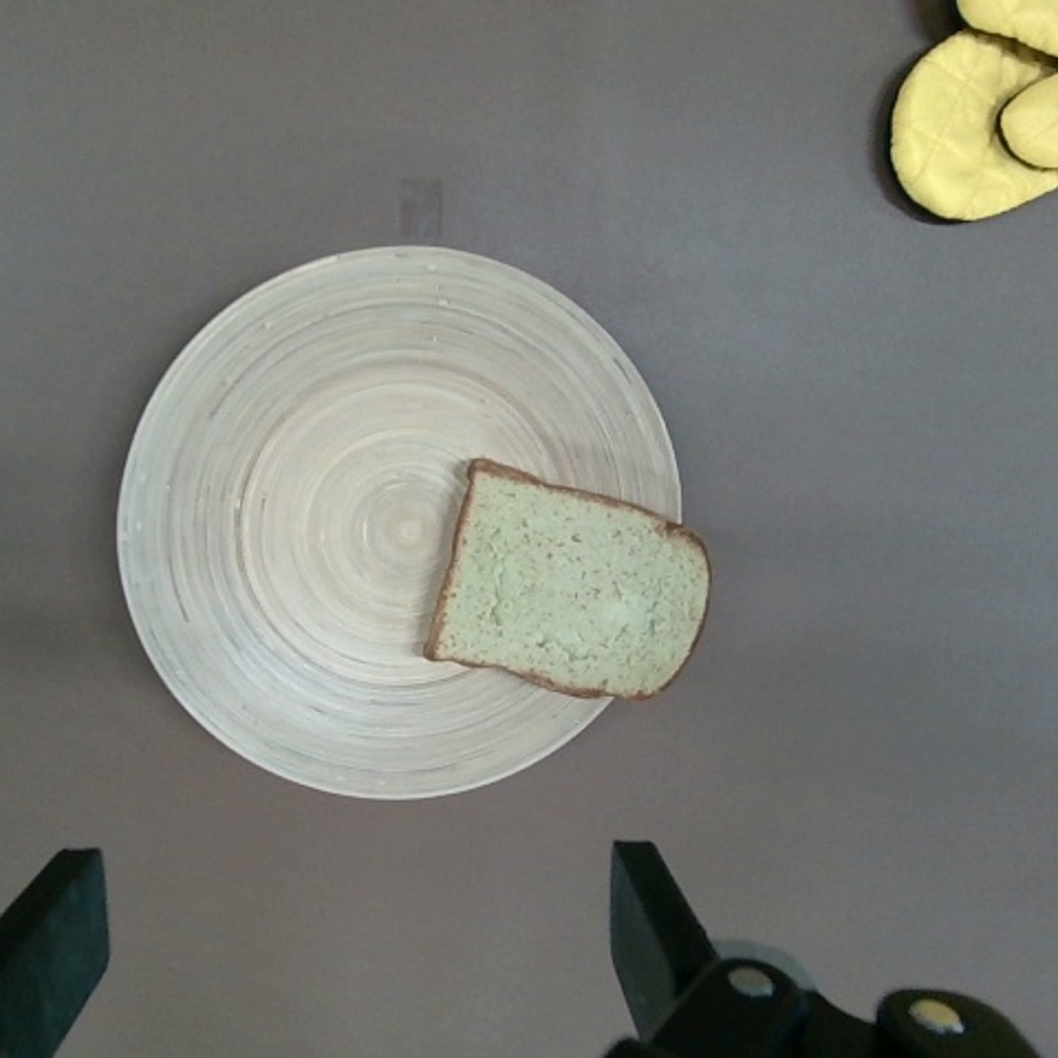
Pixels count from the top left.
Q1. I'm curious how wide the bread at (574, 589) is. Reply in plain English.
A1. Around 5.5 inches across.

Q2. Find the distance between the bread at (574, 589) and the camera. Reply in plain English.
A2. It's about 18.5 inches away.

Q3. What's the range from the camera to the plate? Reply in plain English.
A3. Around 18.3 inches.

